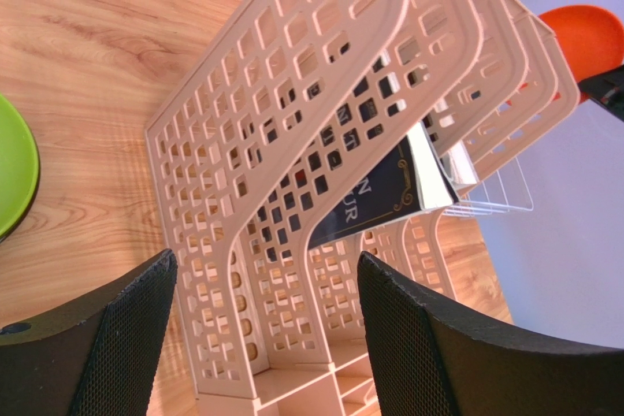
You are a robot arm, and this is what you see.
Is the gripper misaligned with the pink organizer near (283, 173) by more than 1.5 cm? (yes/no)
yes
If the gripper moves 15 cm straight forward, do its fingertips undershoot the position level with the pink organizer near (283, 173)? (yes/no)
no
